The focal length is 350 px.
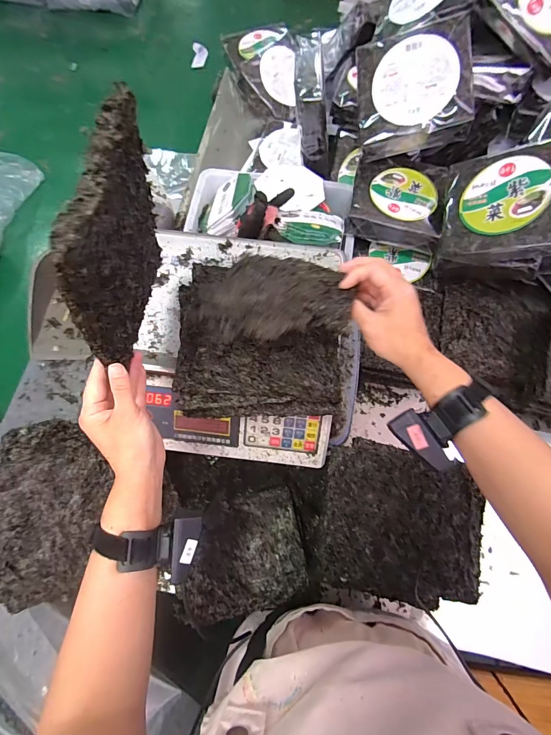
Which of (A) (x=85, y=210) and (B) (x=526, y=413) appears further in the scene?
(B) (x=526, y=413)

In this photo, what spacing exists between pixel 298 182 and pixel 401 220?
259 millimetres

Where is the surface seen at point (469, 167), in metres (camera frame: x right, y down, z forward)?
(0.372, -0.379, 0.715)

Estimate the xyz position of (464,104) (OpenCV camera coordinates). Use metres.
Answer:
(0.354, -0.486, 0.707)

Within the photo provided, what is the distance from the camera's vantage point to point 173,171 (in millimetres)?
2063

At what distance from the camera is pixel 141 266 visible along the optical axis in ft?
1.268

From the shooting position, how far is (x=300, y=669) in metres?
0.273

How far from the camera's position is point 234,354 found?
0.440m

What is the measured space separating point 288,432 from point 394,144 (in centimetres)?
65.2

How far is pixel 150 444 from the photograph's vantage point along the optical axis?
0.351 metres

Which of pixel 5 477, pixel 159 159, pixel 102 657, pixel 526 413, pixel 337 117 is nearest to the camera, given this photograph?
pixel 102 657

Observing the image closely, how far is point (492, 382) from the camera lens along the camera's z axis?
74.8 cm

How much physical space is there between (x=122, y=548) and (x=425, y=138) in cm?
88.4

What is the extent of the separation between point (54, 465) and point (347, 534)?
420mm

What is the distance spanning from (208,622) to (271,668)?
1.156ft

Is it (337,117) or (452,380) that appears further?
(337,117)

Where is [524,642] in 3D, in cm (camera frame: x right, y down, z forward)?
(43.6, 48.3, 58.3)

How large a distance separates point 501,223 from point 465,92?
0.900 feet

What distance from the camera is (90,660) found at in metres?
0.288

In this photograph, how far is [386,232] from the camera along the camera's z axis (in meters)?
0.769

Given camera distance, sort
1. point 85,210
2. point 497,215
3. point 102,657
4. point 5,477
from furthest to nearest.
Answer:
point 497,215 → point 5,477 → point 102,657 → point 85,210

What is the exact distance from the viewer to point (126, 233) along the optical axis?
336 millimetres

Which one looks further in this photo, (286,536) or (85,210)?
(286,536)
